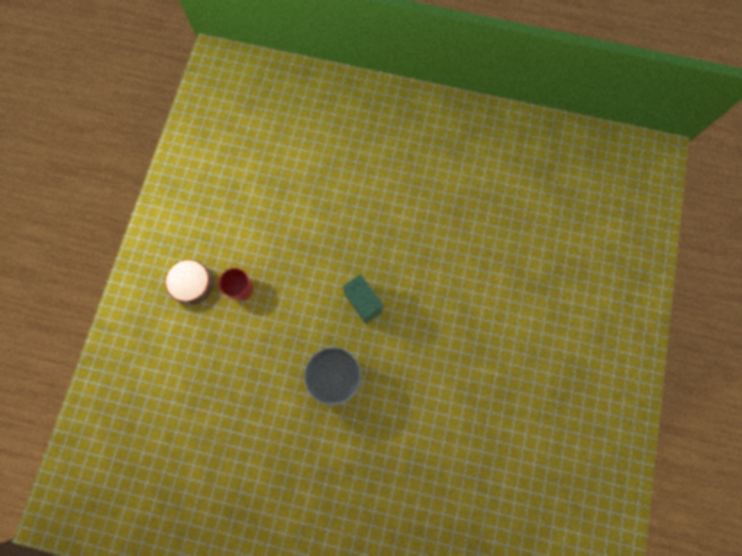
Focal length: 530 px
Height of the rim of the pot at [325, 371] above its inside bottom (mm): 62
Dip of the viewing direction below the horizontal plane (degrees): 76
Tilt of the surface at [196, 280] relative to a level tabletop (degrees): 0
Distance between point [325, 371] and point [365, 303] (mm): 158
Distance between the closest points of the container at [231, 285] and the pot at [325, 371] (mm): 177
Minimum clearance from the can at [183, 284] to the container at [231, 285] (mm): 25
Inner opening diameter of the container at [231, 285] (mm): 53
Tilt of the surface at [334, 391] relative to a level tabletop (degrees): 0
